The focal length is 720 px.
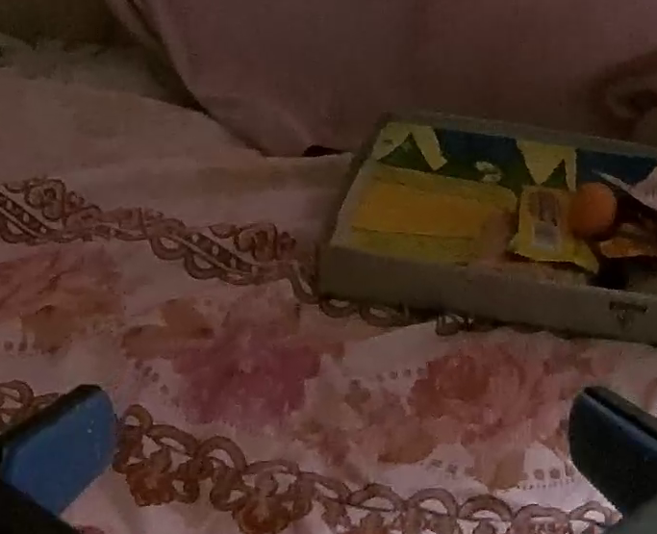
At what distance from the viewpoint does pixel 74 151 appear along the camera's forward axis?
1.773ft

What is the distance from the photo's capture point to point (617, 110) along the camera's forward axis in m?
0.727

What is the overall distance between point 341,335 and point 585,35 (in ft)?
1.510

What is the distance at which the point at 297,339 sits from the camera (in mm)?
392

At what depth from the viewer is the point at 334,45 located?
704mm

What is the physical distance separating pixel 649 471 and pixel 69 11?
86.6cm

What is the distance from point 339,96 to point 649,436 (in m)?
0.645

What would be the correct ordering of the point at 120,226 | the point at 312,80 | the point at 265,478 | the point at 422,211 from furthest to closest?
the point at 312,80
the point at 422,211
the point at 120,226
the point at 265,478

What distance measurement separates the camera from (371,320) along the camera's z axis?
1.358 feet

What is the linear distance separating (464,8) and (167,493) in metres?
0.572

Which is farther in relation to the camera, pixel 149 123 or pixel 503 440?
pixel 149 123

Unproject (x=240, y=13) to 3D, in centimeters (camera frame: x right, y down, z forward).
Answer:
(-8.6, -24.6, 66.2)

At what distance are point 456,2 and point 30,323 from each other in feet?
1.718

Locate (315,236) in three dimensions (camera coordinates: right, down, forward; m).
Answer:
(-0.009, -0.020, 0.475)

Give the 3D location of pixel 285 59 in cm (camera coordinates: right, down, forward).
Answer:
(-4.4, -20.5, 68.7)

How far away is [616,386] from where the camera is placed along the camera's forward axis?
0.370m

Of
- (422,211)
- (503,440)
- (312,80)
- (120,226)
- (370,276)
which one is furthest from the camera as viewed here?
(312,80)

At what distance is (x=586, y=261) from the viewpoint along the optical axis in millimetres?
418

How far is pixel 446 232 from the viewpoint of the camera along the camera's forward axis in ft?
1.644

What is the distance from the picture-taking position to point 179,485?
29.5cm

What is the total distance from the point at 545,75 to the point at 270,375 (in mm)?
503

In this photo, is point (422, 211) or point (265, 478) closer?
point (265, 478)

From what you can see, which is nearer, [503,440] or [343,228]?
[503,440]
